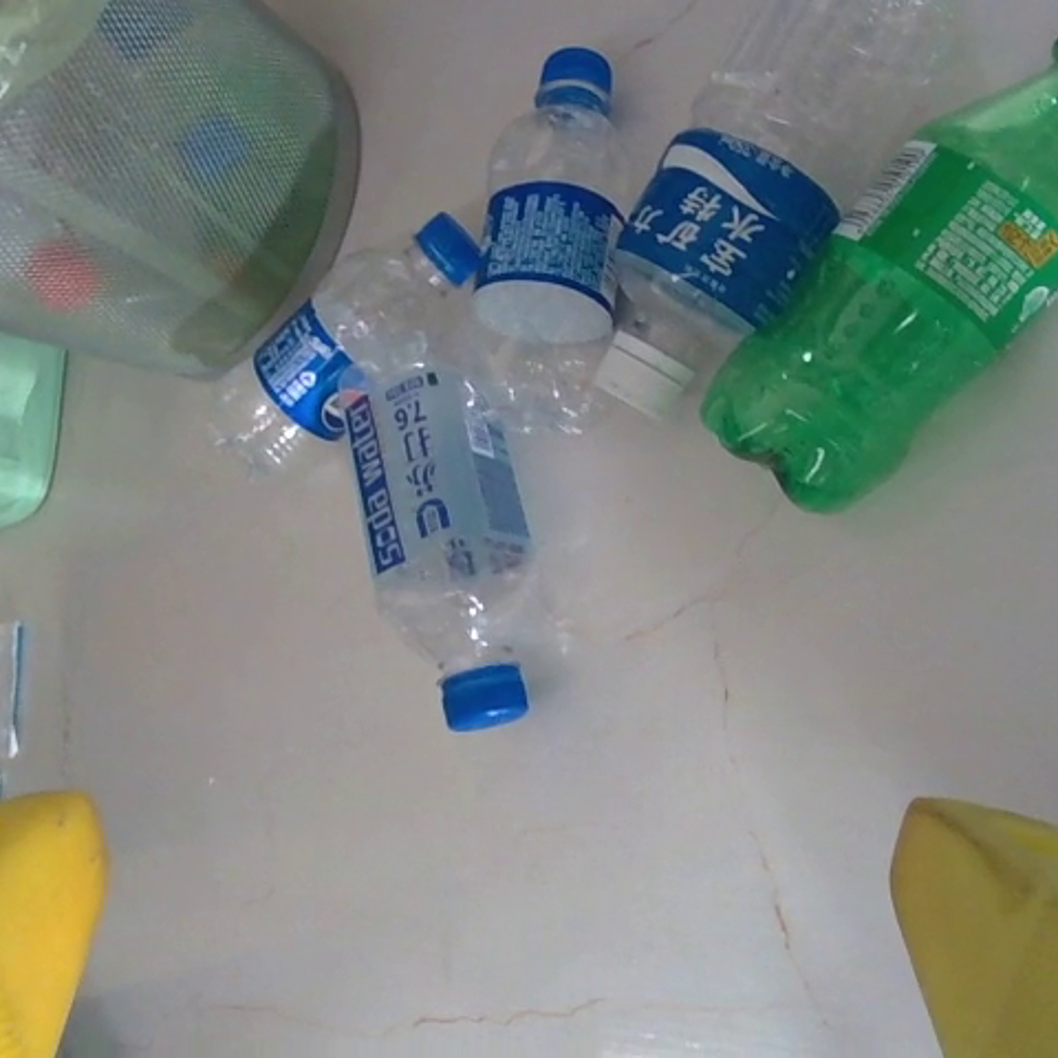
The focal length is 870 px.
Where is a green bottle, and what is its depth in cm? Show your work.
Pixel: (984, 219)
Opposite edges: (893, 163), (1047, 304)
Apparent span = √((1047 − 893)² + (304 − 163)²) = 209 px
Physical span ≈ 5.7 cm
Depth = focal length × physical span ÷ apparent span = 870 × 5.7 ÷ 209 = 23.7 cm
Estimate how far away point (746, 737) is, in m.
0.30
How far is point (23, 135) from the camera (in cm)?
34.0
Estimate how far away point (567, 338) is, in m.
0.32
